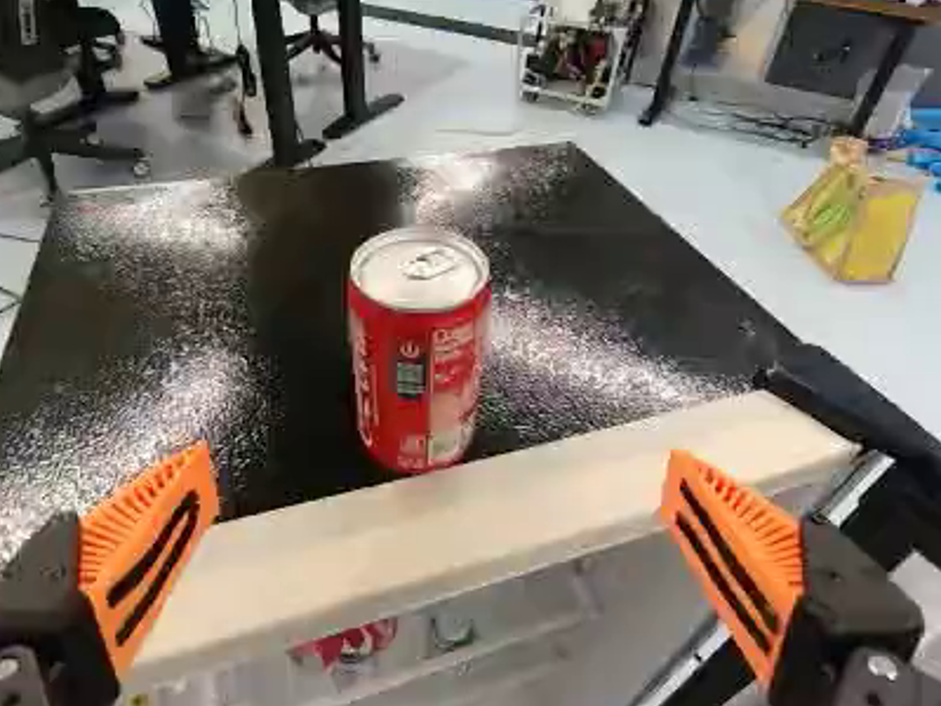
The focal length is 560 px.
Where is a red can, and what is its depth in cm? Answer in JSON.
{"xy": [417, 354], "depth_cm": 21.4}
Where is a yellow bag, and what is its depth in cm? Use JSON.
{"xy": [857, 217], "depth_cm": 174.6}
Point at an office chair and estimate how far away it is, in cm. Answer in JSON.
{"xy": [17, 36], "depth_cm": 148.3}
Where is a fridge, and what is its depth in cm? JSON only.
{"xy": [311, 573], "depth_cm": 23.6}
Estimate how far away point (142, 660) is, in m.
0.211
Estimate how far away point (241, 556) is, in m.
0.241
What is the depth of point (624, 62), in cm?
293.5
